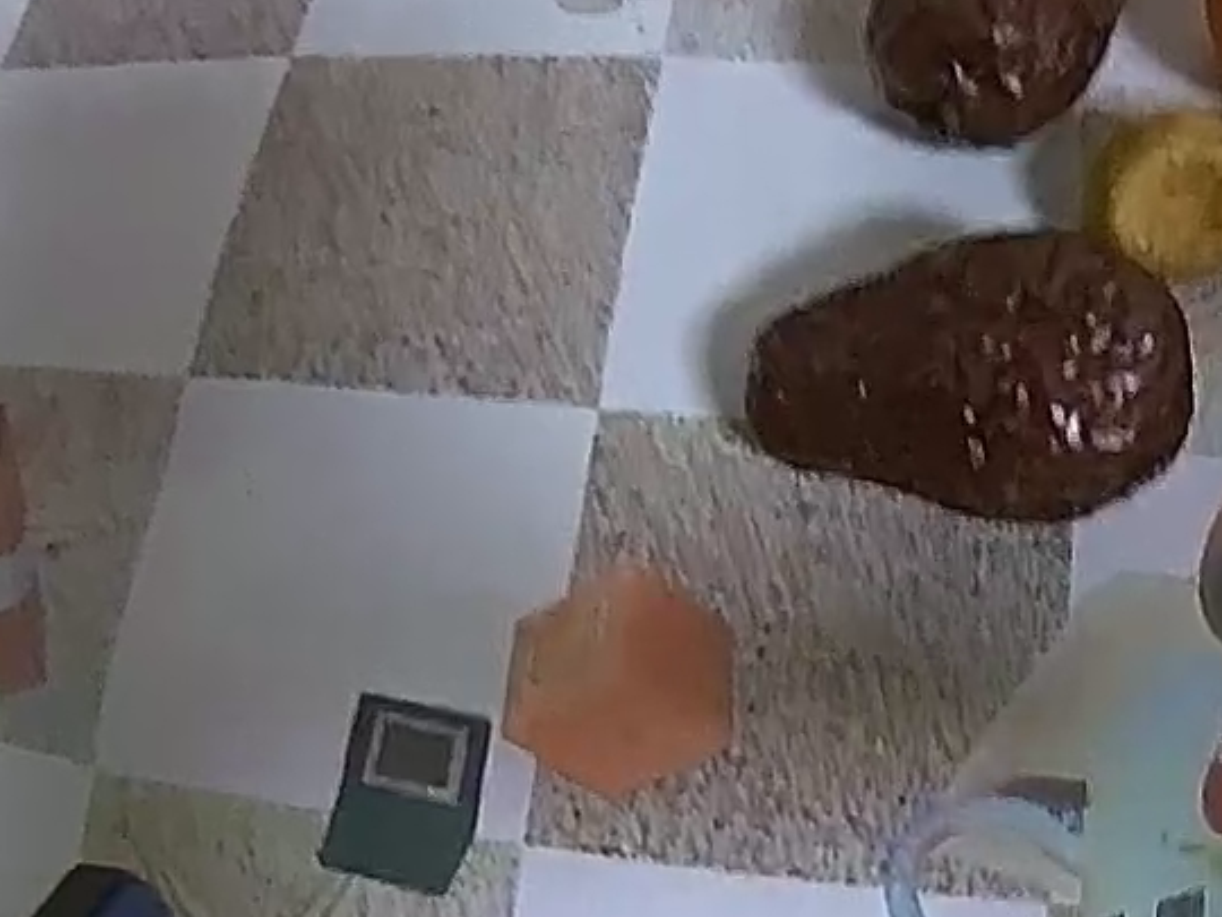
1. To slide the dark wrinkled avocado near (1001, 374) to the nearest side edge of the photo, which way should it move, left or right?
right
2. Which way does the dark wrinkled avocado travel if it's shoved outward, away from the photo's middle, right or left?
right
